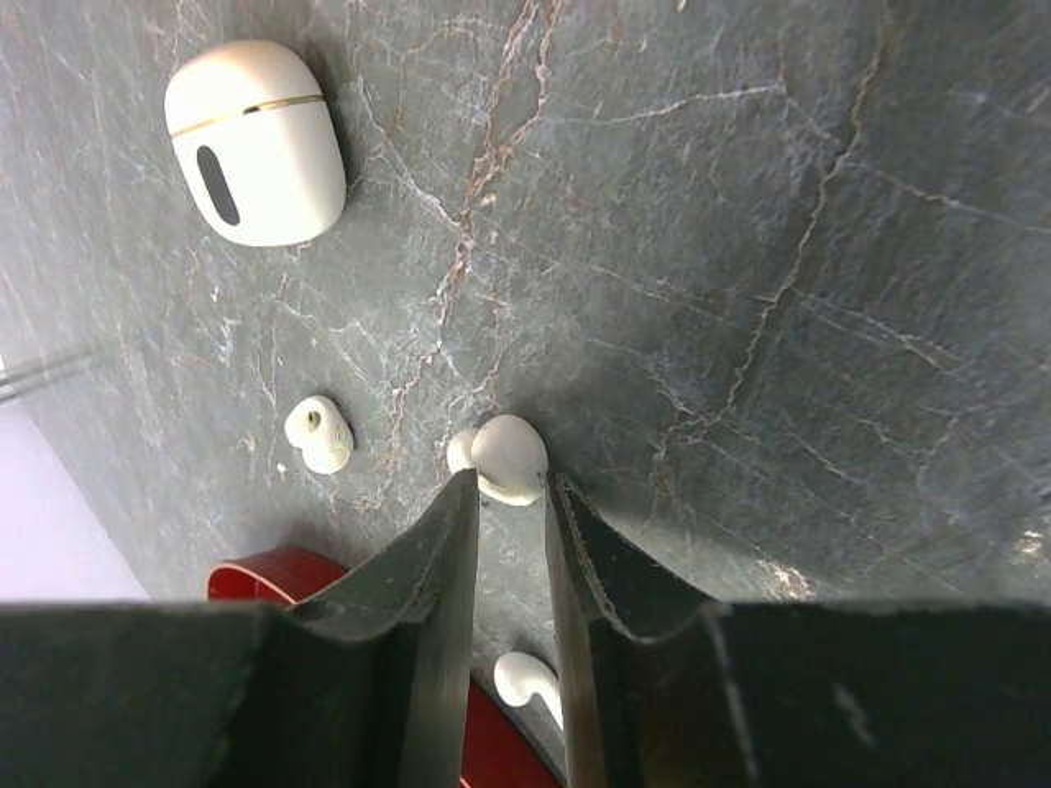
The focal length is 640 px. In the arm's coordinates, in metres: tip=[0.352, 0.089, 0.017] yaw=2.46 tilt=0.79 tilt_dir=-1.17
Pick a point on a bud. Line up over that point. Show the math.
Bud: at (503, 452)
Going straight down, the gripper lands at: (514, 484)
Offset right in the picture ≈ -0.004 m
Offset up in the picture ≈ 0.008 m
Picture right, in the arm's axes = (cos(yaw), sin(yaw)) = (cos(2.46), sin(2.46)) = (-0.777, 0.630)
Picture up, in the arm's axes = (-sin(yaw), cos(yaw)) = (-0.630, -0.777)
Move = offset right × picture right + offset up × picture up = -0.004 × (-0.777, 0.630) + 0.008 × (-0.630, -0.777) = (-0.002, -0.009) m
New position = tip + move = (0.352, 0.089) + (-0.002, -0.009) = (0.350, 0.080) m
Distance to move = √((-0.002)² + (-0.009)²) = 0.009 m
Lined up already (within 0.02 m)? 0.009 < 0.02, so yes
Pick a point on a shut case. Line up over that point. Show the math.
Shut case: at (257, 145)
Going straight down, the gripper lands at: (514, 484)
Offset right in the picture ≈ -0.059 m
Offset up in the picture ≈ 0.071 m
Picture right, in the arm's axes = (cos(yaw), sin(yaw)) = (cos(2.46), sin(2.46)) = (-0.777, 0.630)
Picture up, in the arm's axes = (-sin(yaw), cos(yaw)) = (-0.630, -0.777)
Move = offset right × picture right + offset up × picture up = -0.059 × (-0.777, 0.630) + 0.071 × (-0.630, -0.777) = (0.001, -0.092) m
New position = tip + move = (0.352, 0.089) + (0.001, -0.092) = (0.353, -0.003) m
Distance to move = √(0.001² + (-0.092)²) = 0.092 m
Lined up already (within 0.02 m)? 0.092 ≥ 0.02, so no
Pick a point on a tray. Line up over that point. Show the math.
Tray: at (271, 578)
Going straight down, the gripper lands at: (514, 484)
Offset right in the picture ≈ -0.119 m
Offset up in the picture ≈ -0.099 m
Picture right, in the arm's axes = (cos(yaw), sin(yaw)) = (cos(2.46), sin(2.46)) = (-0.777, 0.630)
Picture up, in the arm's axes = (-sin(yaw), cos(yaw)) = (-0.630, -0.777)
Move = offset right × picture right + offset up × picture up = -0.119 × (-0.777, 0.630) + (-0.099) × (-0.630, -0.777) = (0.155, 0.002) m
New position = tip + move = (0.352, 0.089) + (0.155, 0.002) = (0.507, 0.091) m
Distance to move = √(0.155² + 0.002²) = 0.155 m
Lined up already (within 0.02 m)? 0.155 ≥ 0.02, so no
